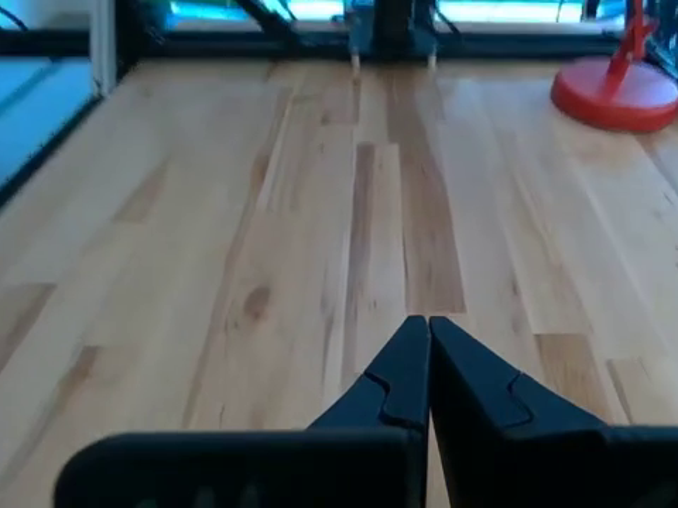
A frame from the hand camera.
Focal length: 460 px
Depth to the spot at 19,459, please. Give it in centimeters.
approximately 27.8 centimeters

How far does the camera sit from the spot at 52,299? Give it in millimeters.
approximately 364 millimeters

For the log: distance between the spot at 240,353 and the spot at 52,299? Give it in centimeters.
approximately 15.7 centimeters

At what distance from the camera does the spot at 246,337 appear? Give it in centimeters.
approximately 32.5 centimeters

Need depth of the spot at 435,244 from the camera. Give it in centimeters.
approximately 37.9 centimeters

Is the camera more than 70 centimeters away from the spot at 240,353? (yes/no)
no

